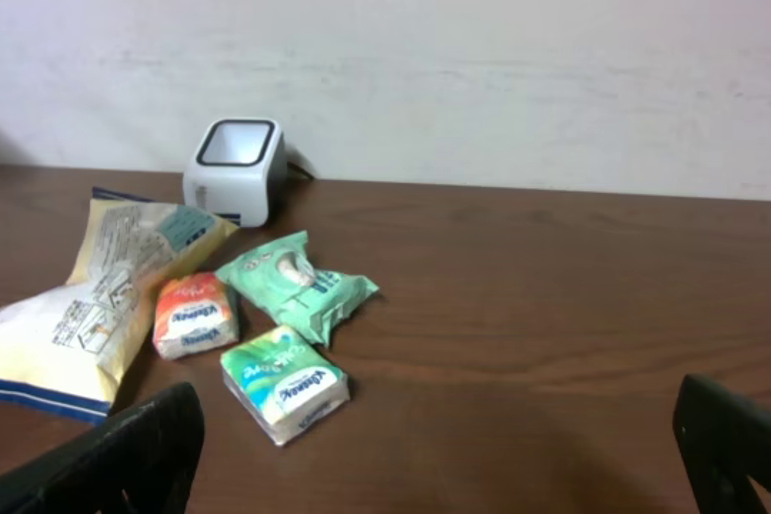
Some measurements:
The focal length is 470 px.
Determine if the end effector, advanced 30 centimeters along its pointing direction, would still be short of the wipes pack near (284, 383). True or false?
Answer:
False.
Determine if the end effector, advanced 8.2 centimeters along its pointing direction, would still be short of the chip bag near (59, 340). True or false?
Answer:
True.
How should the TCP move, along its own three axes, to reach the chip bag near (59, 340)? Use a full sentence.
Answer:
The TCP reaches the chip bag near (59, 340) after a tool-frame translation of 0.229 meters to the left, 0.093 meters down and 0.160 meters forward.
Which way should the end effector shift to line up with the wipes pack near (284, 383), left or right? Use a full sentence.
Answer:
Relative to the gripper, the wipes pack near (284, 383) is on the left.
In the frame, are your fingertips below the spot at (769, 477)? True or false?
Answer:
False.
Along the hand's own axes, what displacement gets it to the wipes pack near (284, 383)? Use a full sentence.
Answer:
Measured from the fingertips in the gripper frame, the wipes pack near (284, 383) lies 0.087 meters to the left, 0.111 meters down and 0.144 meters forward.
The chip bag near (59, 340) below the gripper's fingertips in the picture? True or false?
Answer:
False.
